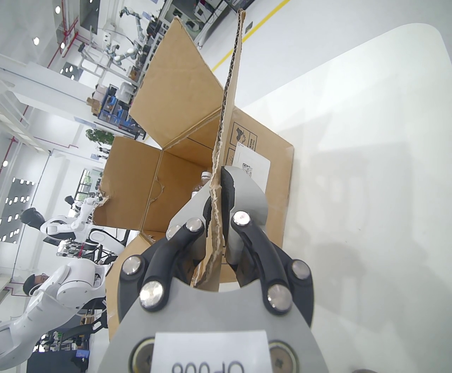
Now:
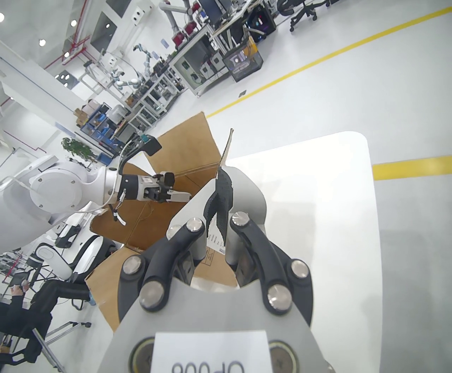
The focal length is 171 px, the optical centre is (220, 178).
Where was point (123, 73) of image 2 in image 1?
[117, 46]
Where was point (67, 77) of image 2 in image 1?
[71, 68]
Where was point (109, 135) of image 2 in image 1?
[125, 117]
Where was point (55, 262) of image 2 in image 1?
[108, 243]
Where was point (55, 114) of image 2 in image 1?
[71, 109]
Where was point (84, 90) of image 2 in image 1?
[90, 78]
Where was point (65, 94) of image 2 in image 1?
[74, 87]
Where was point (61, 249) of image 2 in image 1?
[117, 228]
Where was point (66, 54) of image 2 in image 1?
[62, 45]
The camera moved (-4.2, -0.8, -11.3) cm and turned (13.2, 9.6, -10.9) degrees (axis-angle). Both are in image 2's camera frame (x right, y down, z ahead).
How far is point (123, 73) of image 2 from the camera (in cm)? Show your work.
Same point in image 1: (117, 46)
Lens distortion: too large to triangulate
Depth by eye ~ 421.4 cm
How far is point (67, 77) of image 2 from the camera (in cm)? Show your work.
Same point in image 1: (71, 68)
Lens distortion: too large to triangulate
Depth by eye ~ 473.6 cm
